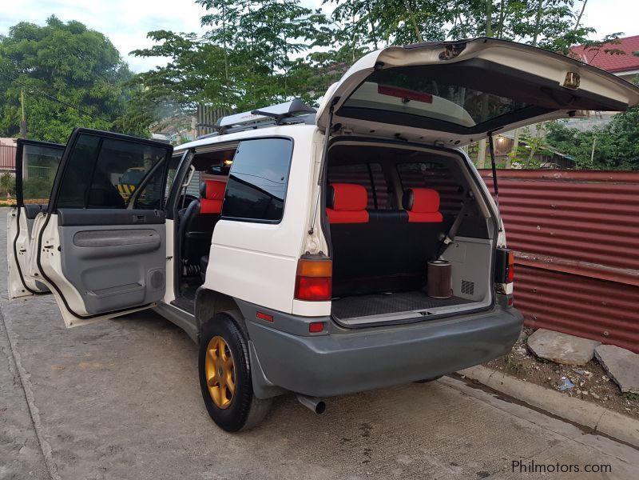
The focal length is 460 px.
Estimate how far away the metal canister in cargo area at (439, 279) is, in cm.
366.5
